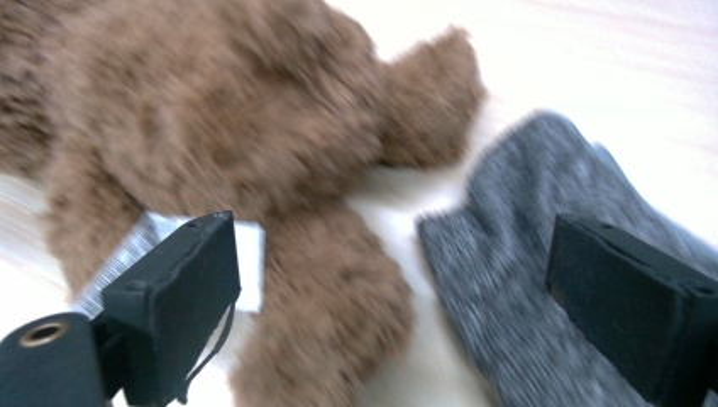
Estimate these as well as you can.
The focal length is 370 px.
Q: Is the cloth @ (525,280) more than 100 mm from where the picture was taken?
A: Yes
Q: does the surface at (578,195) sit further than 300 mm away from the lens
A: No
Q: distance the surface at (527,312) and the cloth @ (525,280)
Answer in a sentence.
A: The distance of the surface at (527,312) from the cloth @ (525,280) is about 20 mm.
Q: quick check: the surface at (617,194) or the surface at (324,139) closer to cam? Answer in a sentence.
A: Between the surface at (617,194) and the surface at (324,139), the one closer to the camera is the surface at (324,139).
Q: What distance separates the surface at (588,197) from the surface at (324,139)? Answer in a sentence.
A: The vector from the surface at (588,197) to the surface at (324,139) has a length of 142 mm.
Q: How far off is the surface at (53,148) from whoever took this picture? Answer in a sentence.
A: From the viewpoint of this photo, the surface at (53,148) is 186 mm away.
